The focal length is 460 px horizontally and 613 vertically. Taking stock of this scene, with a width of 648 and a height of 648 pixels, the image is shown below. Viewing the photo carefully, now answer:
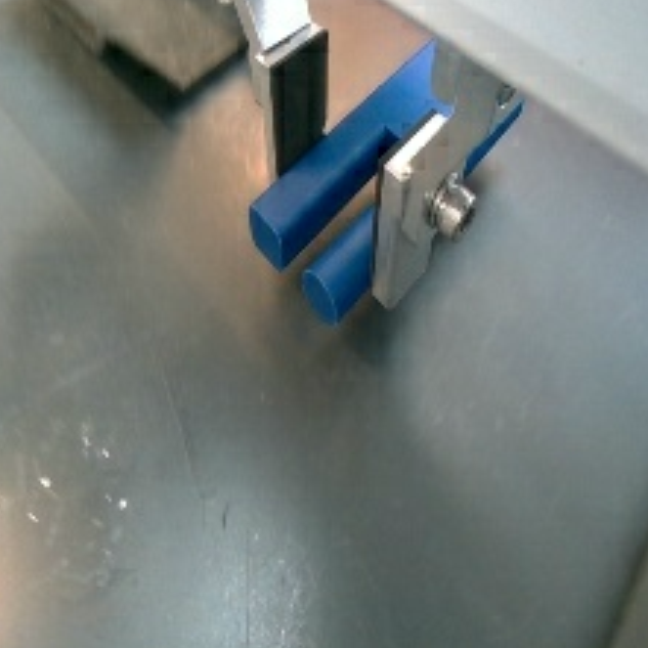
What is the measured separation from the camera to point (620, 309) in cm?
15.8

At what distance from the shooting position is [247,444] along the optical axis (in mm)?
137

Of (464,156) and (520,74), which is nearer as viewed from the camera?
(520,74)

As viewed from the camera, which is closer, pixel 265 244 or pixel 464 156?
pixel 464 156

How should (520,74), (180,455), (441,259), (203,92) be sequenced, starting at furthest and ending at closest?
(203,92), (441,259), (180,455), (520,74)

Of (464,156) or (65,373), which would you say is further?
(65,373)

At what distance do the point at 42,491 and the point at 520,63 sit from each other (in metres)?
0.143

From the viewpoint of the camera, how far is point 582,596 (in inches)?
4.75

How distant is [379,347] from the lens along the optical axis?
151mm

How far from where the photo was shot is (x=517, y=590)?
0.121 metres

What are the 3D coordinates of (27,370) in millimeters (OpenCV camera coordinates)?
(-96, 11, 146)

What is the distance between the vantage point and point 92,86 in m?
0.205

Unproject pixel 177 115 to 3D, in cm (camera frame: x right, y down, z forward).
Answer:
(-6.4, -6.8, 19.7)

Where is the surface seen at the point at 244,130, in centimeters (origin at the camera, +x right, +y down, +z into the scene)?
(-3.4, -6.2, 19.4)

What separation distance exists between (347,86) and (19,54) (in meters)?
0.158

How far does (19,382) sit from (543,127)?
0.214 meters

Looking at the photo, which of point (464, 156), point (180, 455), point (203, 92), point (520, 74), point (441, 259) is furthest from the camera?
point (203, 92)

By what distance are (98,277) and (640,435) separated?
0.599ft

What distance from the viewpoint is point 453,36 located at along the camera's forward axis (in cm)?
7.6

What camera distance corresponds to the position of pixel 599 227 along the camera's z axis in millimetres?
173

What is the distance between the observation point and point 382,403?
0.469ft

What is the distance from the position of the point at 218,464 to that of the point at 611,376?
0.412 feet
